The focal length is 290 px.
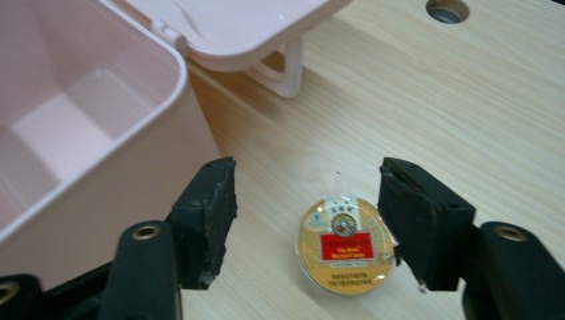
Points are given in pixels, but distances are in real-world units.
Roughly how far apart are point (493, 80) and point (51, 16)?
415mm

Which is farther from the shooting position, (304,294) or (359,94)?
(359,94)

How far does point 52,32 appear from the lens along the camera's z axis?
10.08 inches

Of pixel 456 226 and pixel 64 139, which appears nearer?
pixel 456 226

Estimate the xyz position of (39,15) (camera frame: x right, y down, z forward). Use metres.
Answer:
(-0.203, -0.122, 0.241)

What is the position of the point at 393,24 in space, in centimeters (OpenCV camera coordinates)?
(12.9, -15.5, 32.9)

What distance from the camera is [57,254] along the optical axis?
0.135 metres

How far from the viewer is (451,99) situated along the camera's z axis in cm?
28.3

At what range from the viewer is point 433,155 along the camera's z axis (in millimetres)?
258

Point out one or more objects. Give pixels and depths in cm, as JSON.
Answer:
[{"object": "red label", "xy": [343, 243], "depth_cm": 20.7}]

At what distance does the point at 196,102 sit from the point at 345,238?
5.41 inches

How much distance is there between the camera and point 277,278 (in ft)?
0.726

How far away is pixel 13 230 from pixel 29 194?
0.187m

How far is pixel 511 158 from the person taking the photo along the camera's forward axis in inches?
10.01

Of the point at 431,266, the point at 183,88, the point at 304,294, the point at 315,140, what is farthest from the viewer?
the point at 315,140

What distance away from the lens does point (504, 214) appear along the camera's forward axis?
23.4 centimetres

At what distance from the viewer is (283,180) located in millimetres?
254

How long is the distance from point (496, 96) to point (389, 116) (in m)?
0.110
